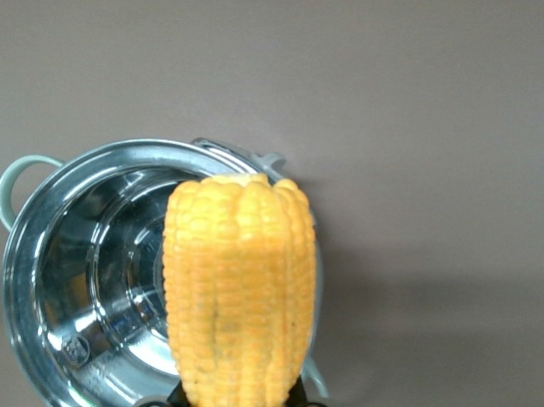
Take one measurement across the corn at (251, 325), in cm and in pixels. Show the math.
Real size ≈ 4.7 cm
Opposite edges: (168, 330), (312, 323)
Apparent size = √((312 - 168)² + (330 - 323)²) = 144 px
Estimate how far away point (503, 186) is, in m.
0.37
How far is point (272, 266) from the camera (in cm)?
11.6
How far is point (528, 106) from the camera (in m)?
0.36
